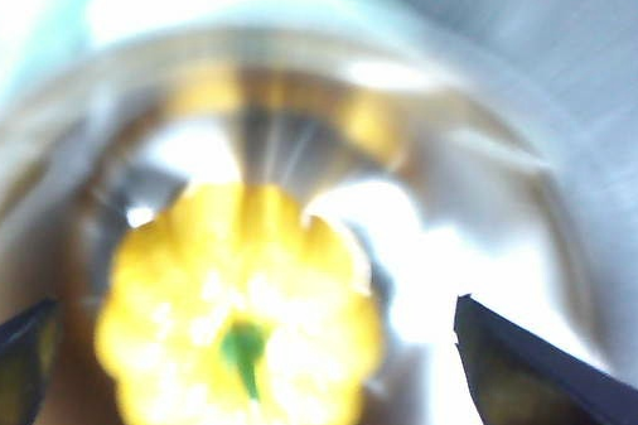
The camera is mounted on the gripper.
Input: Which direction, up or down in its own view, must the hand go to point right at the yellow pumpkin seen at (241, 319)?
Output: down
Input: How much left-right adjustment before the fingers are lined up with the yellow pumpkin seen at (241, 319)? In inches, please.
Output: left 0.2
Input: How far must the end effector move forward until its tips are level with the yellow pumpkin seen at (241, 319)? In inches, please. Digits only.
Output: 0.9
